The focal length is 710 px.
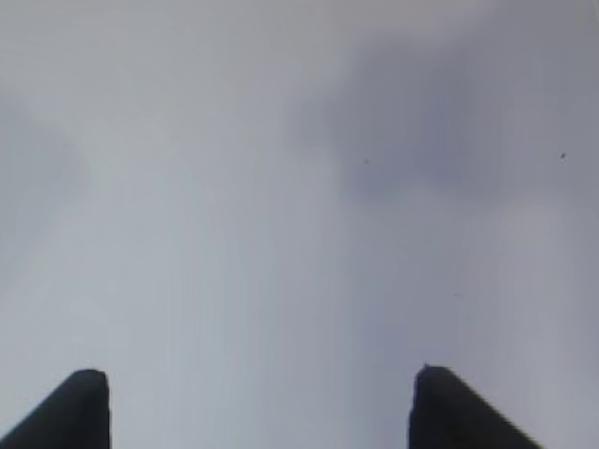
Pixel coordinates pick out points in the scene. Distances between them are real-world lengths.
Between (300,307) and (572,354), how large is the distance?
4.67 inches

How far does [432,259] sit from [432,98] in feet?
0.227

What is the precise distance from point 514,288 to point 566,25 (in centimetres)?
11.5

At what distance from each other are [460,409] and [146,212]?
21.5 cm

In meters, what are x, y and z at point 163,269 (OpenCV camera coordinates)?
(-0.058, 0.019, 0.297)

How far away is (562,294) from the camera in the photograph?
12.40 inches

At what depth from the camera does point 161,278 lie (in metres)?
0.297

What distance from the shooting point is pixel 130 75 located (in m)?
0.297

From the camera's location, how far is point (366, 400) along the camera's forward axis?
30.5 centimetres

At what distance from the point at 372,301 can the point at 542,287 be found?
7.3 centimetres

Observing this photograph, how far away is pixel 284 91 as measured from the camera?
11.96 inches

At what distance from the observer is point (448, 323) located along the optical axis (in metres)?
0.309

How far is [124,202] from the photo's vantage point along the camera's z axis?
0.296m

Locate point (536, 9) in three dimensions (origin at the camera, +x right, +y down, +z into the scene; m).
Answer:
(0.101, -0.092, 0.316)

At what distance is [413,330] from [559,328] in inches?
2.46

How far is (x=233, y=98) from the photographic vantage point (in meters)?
0.302

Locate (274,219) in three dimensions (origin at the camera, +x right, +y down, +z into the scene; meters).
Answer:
(-0.011, -0.002, 0.302)

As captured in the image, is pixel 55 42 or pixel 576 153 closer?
pixel 55 42

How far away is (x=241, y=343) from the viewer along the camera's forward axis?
300mm

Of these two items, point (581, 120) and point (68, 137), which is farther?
point (581, 120)
